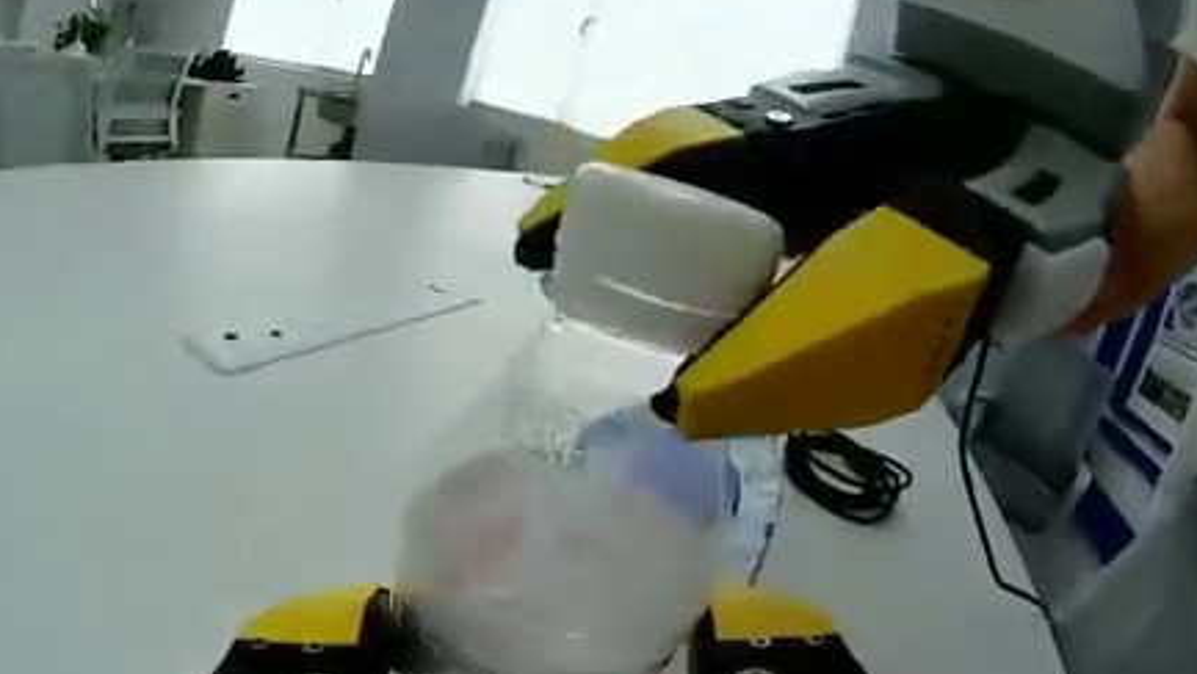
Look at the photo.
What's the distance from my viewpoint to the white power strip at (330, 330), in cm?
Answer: 40.2
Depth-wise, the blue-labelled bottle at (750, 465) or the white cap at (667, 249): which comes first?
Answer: white cap
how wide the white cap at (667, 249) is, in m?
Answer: 0.027
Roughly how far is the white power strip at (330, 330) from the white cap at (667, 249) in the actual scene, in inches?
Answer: 14.6
